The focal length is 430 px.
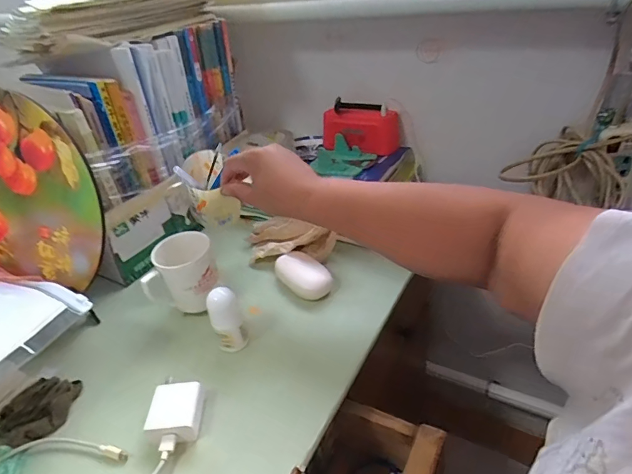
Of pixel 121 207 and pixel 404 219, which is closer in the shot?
pixel 404 219

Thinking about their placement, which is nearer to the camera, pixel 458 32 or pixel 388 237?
pixel 388 237

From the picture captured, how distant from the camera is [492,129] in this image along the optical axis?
80.6cm

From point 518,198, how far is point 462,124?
18.39 inches

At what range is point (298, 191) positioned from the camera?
18.86 inches

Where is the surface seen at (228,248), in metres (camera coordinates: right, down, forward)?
(-0.142, 0.019, 0.699)

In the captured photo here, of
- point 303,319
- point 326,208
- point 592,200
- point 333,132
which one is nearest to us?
point 326,208

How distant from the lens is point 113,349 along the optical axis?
0.545m

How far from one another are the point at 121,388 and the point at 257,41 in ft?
2.016

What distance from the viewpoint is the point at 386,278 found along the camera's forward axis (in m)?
0.560

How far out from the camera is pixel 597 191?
0.608 m

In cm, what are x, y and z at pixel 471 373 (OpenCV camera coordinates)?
(35.9, 31.6, 99.5)

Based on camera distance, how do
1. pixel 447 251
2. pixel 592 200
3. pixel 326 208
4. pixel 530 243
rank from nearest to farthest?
pixel 530 243
pixel 447 251
pixel 326 208
pixel 592 200

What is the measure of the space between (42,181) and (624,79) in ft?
2.454

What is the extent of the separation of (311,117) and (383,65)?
219mm

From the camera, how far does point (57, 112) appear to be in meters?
0.555

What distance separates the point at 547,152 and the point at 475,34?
0.197 meters

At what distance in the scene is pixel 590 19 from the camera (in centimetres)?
50.3

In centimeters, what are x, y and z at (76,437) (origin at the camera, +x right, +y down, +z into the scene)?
(-24.7, 20.7, 44.5)

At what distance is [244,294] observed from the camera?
0.611m

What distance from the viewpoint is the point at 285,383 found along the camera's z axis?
1.602 feet

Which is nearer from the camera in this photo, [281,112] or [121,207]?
[121,207]

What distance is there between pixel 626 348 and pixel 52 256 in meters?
0.598
